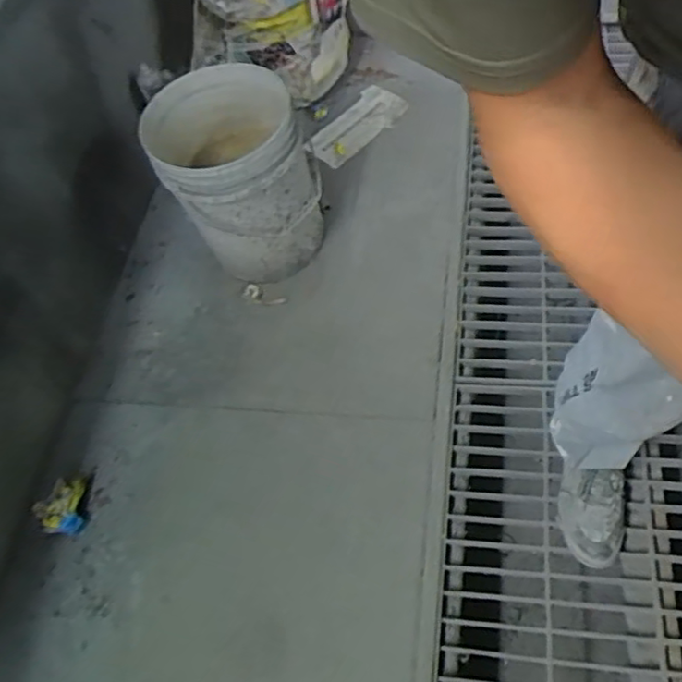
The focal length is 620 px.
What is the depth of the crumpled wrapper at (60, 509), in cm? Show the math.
Edge pixels: (60, 478), (60, 534)
Physical span ≈ 10.2 cm
Span in the image = 534 - 478 = 56 px
Distance = focal length × physical span / span in the image = 620 × 10.2 / 56 = 112.9 cm
